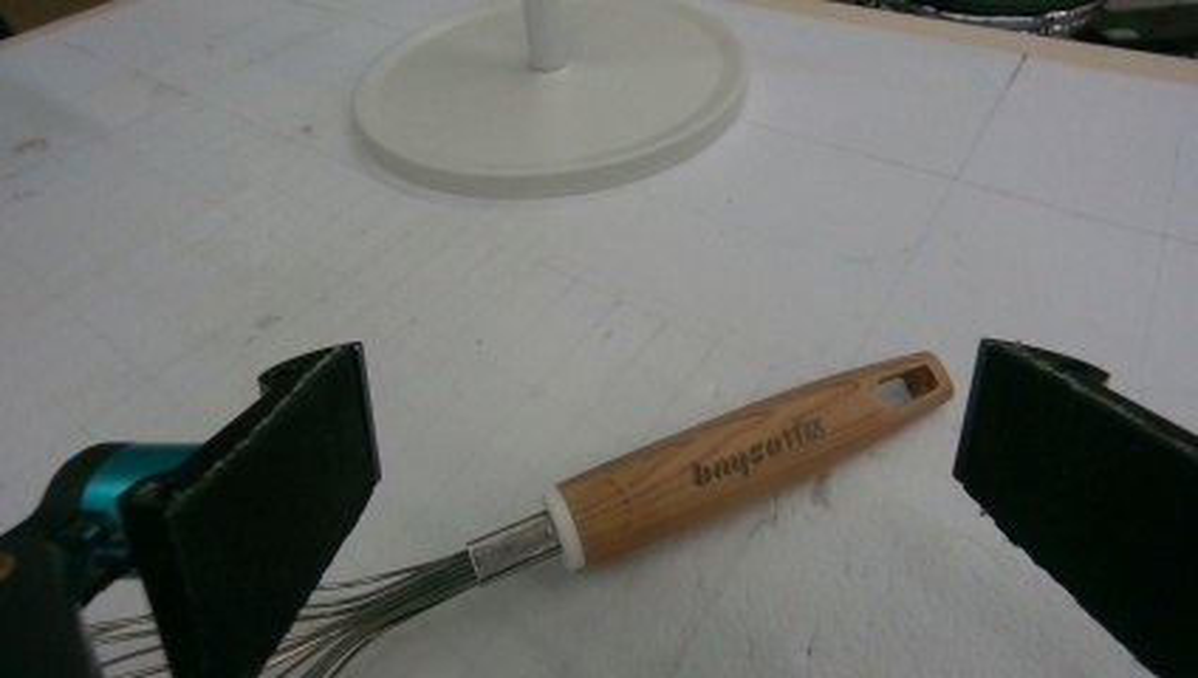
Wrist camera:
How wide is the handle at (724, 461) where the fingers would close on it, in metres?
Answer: About 0.021m.
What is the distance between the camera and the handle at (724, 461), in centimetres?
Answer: About 15.3cm.
